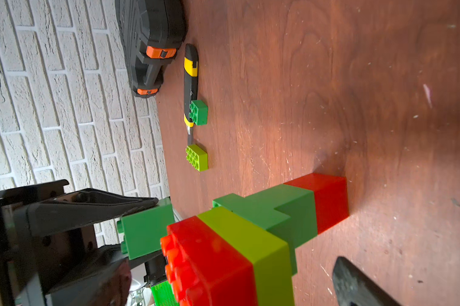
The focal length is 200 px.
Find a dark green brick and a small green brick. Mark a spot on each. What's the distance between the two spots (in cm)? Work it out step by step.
Dark green brick: pixel (148, 227), depth ≈ 15.0 cm
Small green brick: pixel (199, 112), depth ≈ 34.4 cm
Gap across the image ≈ 11.5 cm
Depth gap = 34.4 - 15.0 = 19.4 cm
Straight-line distance = √(gap across the image² + depth gap²) = √(11.5² + 19.4²) = 22.6 cm
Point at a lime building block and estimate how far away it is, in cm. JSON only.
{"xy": [254, 237], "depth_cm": 10.3}
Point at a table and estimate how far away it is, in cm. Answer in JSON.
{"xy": [393, 101], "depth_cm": 12.4}
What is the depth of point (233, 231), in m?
0.111
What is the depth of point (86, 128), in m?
0.672
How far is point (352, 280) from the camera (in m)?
0.082
